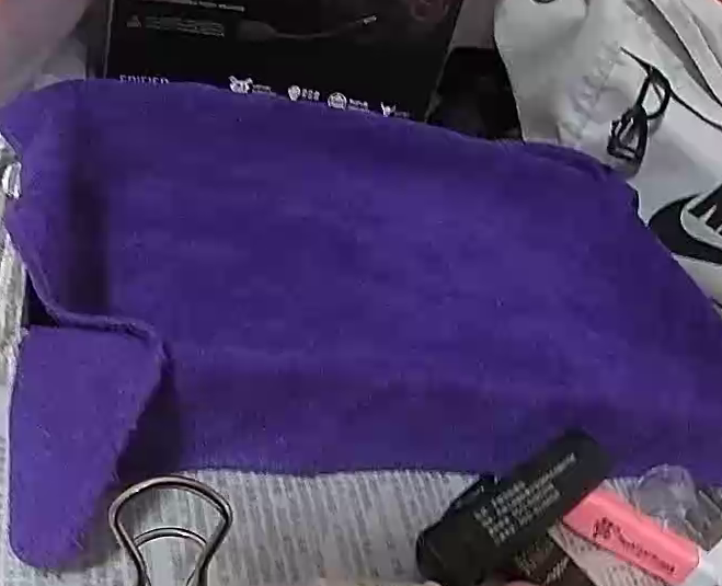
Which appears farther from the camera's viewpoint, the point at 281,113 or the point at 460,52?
the point at 460,52

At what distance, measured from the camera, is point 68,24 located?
33.2 centimetres

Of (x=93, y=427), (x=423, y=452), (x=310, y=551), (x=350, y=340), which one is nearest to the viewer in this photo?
(x=93, y=427)

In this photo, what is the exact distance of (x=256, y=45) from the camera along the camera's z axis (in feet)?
1.268

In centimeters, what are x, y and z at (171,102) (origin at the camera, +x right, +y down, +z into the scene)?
(-8.7, -9.8, 32.0)

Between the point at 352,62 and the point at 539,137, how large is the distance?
144mm

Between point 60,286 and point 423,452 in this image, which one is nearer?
point 60,286

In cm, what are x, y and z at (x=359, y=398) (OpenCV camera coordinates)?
(0.0, 2.9, 18.5)

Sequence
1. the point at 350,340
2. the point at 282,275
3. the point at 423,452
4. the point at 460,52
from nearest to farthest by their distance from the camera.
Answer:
the point at 423,452 < the point at 350,340 < the point at 282,275 < the point at 460,52

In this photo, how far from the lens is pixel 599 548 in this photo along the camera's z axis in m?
0.218

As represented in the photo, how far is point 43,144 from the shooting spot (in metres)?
0.248

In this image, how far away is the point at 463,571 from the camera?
0.555ft

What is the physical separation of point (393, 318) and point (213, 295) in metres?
0.072

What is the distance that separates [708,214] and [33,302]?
408mm

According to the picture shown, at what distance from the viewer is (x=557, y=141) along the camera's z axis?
0.443m

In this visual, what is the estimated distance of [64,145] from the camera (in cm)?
25.3

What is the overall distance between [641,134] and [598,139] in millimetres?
30

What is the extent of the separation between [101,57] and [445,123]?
0.248m

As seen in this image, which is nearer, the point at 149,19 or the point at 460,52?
the point at 149,19

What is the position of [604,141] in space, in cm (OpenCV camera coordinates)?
(16.0, -10.4, 41.2)

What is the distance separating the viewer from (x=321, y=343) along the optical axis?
0.241 m

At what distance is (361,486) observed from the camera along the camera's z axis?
0.200 m

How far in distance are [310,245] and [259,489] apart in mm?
132
